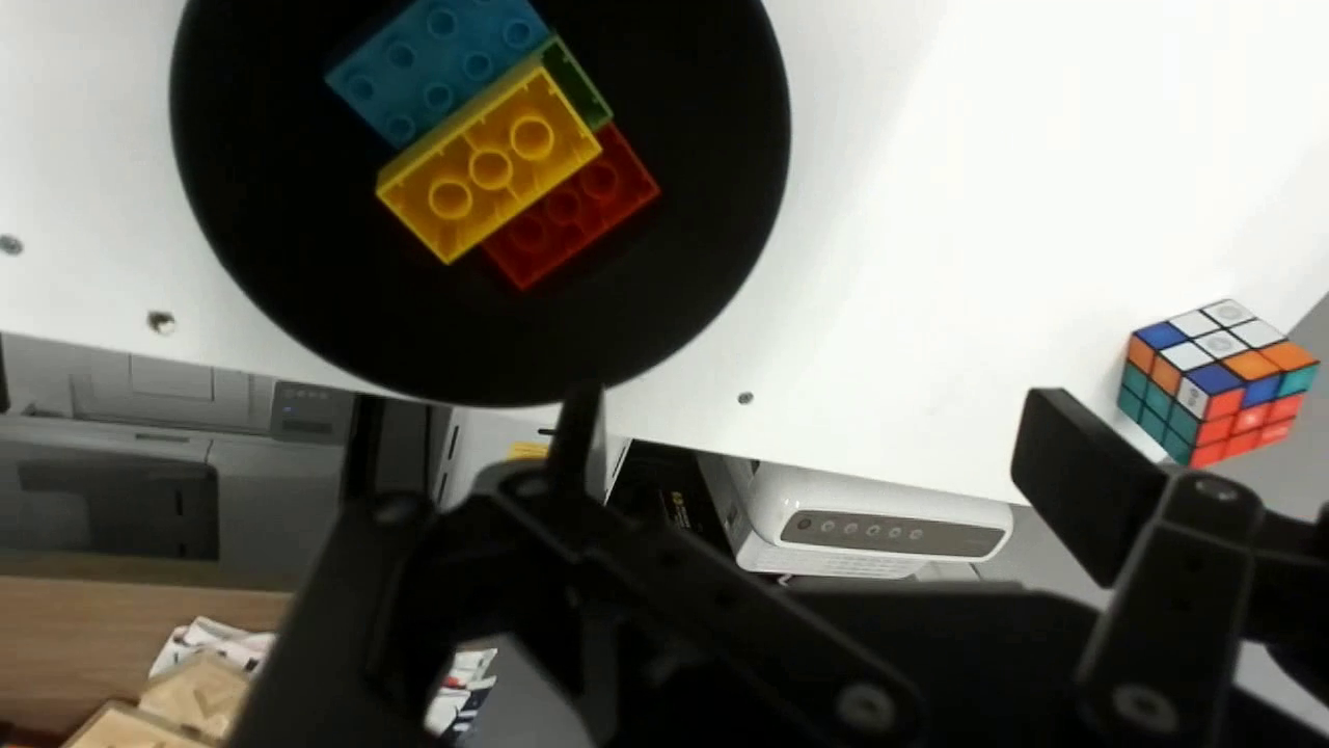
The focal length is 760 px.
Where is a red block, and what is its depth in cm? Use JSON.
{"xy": [611, 188], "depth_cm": 27.1}
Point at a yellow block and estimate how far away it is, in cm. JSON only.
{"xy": [514, 143], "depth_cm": 24.2}
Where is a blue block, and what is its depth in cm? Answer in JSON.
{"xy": [450, 45], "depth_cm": 23.7}
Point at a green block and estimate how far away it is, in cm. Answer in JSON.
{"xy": [561, 63], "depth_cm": 24.7}
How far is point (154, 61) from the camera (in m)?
0.241
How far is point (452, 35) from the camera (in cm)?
23.6
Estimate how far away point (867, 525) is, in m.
1.140
